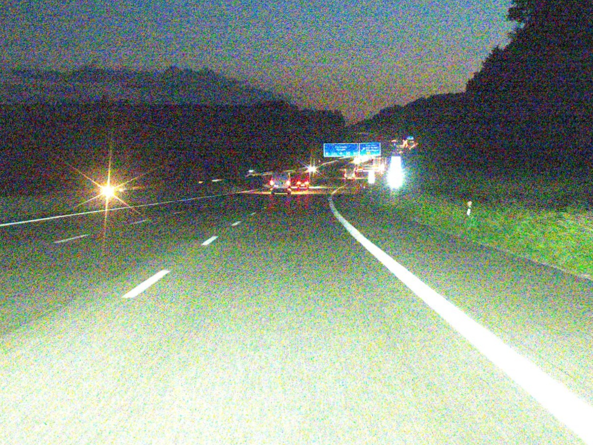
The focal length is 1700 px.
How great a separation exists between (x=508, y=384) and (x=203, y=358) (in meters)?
2.92

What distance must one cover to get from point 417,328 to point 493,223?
96.5ft

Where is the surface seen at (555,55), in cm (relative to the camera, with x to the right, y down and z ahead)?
(1165, -743, 7626)

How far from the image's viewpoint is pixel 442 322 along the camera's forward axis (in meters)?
18.6

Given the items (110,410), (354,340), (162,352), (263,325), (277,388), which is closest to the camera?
(110,410)

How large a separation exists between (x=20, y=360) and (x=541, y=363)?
4409mm

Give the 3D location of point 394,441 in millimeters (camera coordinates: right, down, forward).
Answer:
(580, 1289, 10088)

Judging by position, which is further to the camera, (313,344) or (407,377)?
(313,344)

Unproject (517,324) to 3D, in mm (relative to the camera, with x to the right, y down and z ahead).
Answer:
(2377, 1089, 18315)

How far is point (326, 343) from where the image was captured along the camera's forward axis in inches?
626

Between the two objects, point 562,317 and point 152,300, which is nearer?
point 562,317

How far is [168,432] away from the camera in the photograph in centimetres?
1044

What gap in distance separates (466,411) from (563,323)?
7.29 meters

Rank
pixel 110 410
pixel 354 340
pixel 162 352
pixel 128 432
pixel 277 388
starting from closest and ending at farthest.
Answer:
pixel 128 432 → pixel 110 410 → pixel 277 388 → pixel 162 352 → pixel 354 340

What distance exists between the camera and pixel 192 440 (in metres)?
10.1

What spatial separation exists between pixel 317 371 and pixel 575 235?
781 inches

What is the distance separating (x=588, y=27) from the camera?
7590 cm

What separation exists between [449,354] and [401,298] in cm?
685

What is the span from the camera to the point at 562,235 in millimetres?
33934

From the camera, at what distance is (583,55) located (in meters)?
74.2

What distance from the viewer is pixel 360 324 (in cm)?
1812

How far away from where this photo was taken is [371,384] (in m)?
12.9
